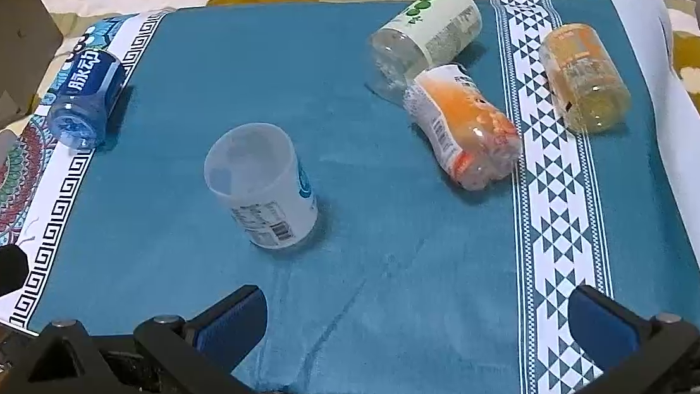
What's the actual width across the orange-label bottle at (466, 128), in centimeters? 5.4
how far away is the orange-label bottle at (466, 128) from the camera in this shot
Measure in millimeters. 322
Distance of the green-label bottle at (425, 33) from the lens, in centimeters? 36.8
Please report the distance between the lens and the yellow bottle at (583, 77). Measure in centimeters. 34.8
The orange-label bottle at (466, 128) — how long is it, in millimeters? 101
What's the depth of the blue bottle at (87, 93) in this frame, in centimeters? 36.1
